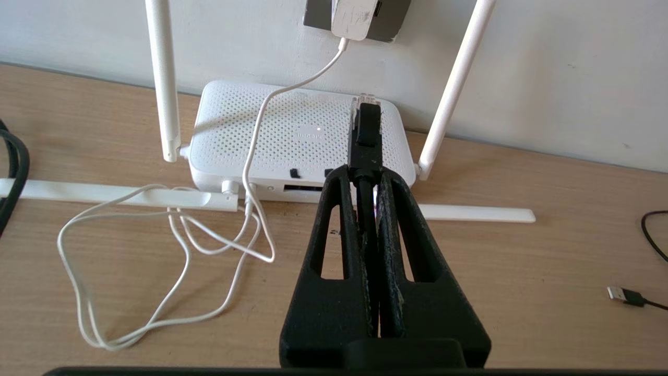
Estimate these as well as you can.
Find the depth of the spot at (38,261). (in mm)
~248 millimeters
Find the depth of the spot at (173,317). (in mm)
~234 millimeters
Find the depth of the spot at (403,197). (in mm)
~104 millimeters
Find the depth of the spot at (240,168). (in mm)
~277 millimeters
